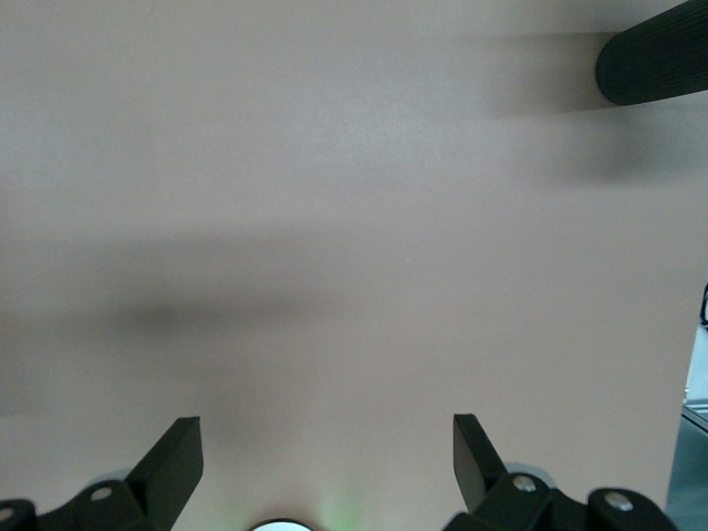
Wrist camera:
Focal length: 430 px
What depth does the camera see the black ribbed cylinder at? The distance from the camera to the black ribbed cylinder is 45.0 centimetres.
